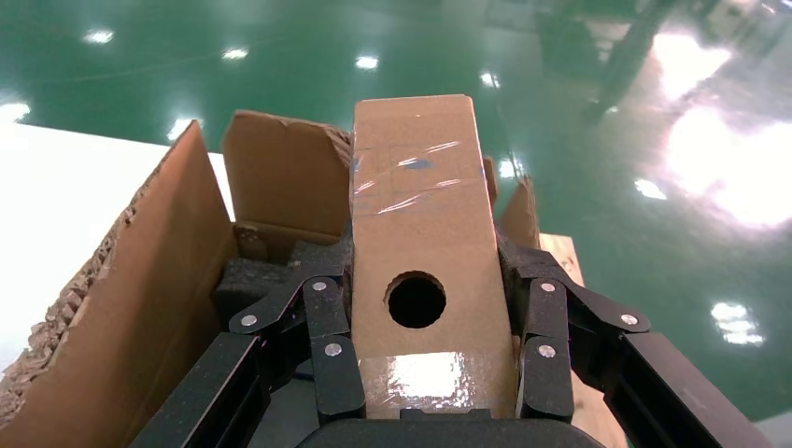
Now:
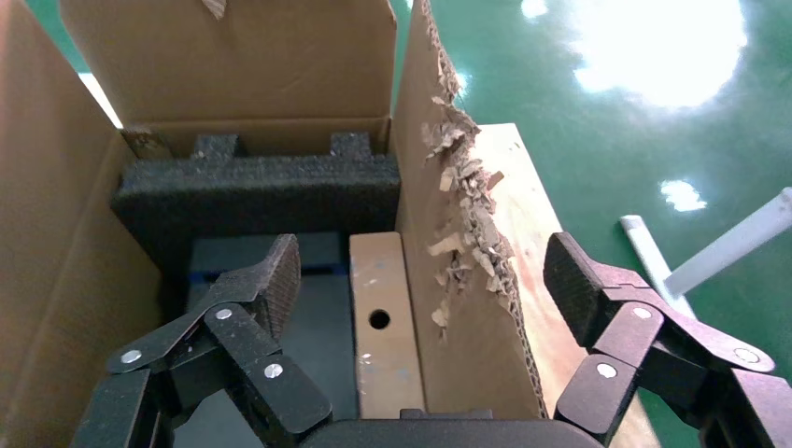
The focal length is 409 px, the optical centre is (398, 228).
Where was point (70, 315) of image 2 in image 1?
[159, 398]
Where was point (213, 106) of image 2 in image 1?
[315, 222]
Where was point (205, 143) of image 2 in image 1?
[302, 252]
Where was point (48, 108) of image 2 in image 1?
[191, 217]
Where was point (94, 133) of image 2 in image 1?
[215, 231]
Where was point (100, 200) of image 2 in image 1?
[204, 289]
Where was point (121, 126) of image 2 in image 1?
[235, 221]
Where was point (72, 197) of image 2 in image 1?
[187, 291]
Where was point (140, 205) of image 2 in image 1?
[234, 299]
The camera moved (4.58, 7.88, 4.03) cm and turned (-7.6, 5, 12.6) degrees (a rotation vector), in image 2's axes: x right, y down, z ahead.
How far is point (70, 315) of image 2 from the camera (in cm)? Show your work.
Match in image 1: (159, 398)
Lens distortion: small
Without the rotation = (159, 398) rotated by (7.6, -5, -12.6) degrees = (161, 395)
Disparity in x = 161 - 70 = 91 px
Pixels from centre = 161 - 398 = -237 px
Depth = (focal length * move right - pixels from centre * move ahead) / disparity = (409 * 4.58 - (-237) * 4.03) / 91 = (1873.22 - (-955.11)) / 91 = 2828.33 / 91 = 31.1 cm
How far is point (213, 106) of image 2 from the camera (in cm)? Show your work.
Match in image 1: (315, 222)
Lens distortion: small
Without the rotation = (315, 222) rotated by (7.6, -5, -12.6) degrees = (271, 190)
Disparity in y = 190 - 106 = 84 px
Pixels from centre = 190 - 228 = -38 px
Depth = (focal length * move down - pixels from centre * move ahead) / disparity = (409 * 7.88 - (-38) * 4.03) / 84 = (3222.92 - (-153.14)) / 84 = 3376.06 / 84 = 40.2 cm
